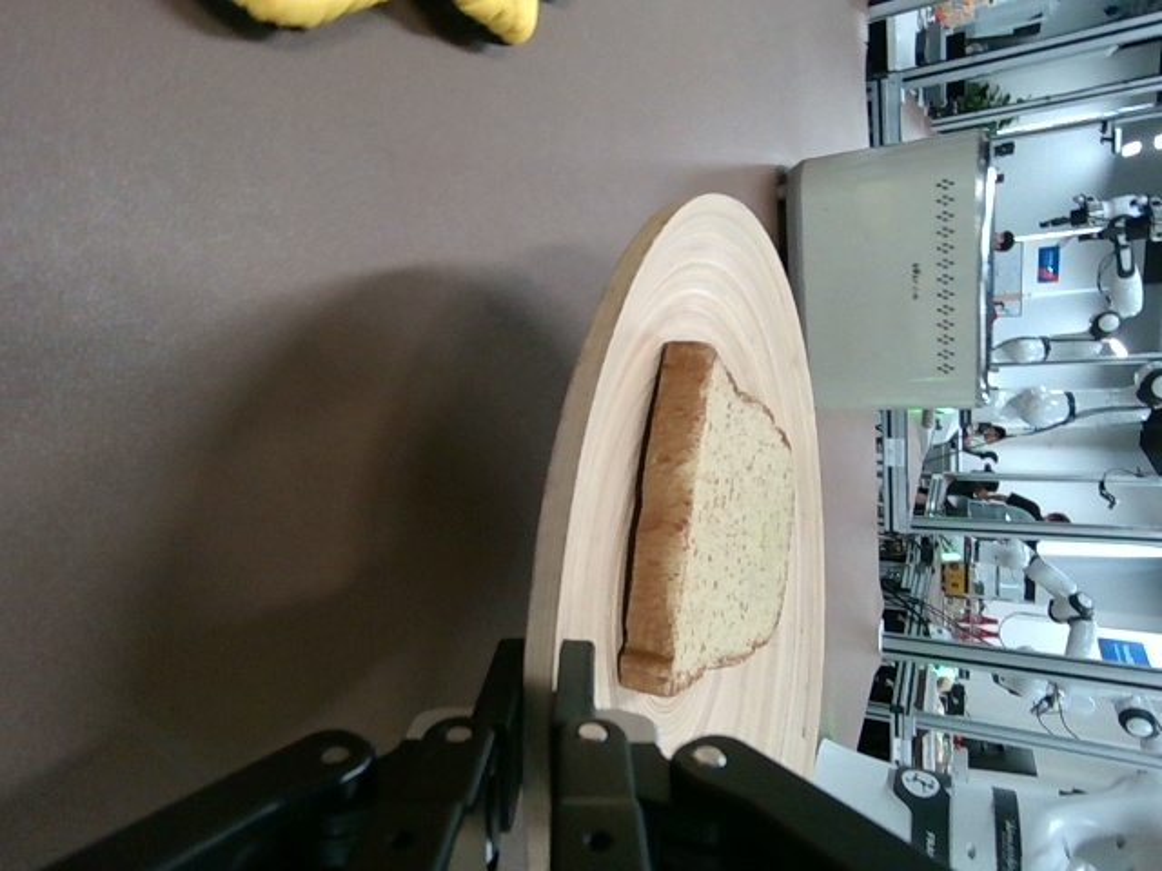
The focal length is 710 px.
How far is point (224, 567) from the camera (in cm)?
17.9
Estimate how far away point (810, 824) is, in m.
0.094
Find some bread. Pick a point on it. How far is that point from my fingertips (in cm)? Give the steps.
Where the fingertips would meet: at (542, 709), depth ≈ 16.4 cm
Bread: at (727, 527), depth ≈ 23.0 cm
Forward = object depth - fingertip depth = 23.0 - 16.4 = 6.6 cm
Right of the fingertips ≈ 5.6 cm
Down from the fingertips ≈ -3.5 cm
Distance = √(forward² + right² + down²) = √(6.6² + 5.6² + (-3.5)²) = 9.3 cm
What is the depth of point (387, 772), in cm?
11.5
